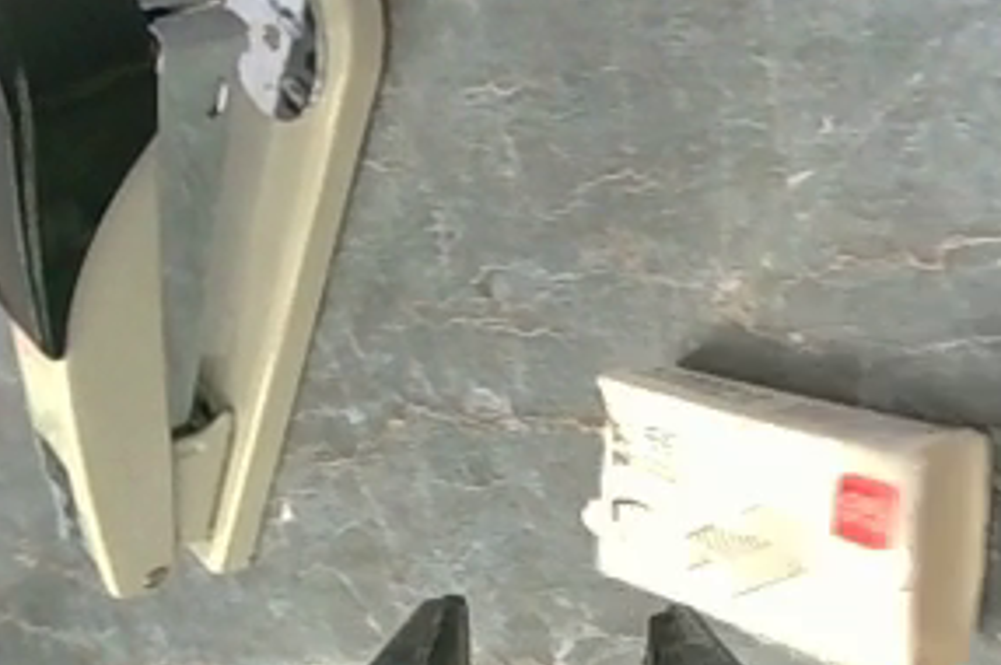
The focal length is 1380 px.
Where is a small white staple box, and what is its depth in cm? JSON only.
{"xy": [824, 526], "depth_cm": 17.3}
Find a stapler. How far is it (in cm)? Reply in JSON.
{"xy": [54, 47], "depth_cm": 19.7}
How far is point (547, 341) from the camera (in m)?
0.225
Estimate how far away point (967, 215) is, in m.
0.165
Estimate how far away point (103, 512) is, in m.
0.277
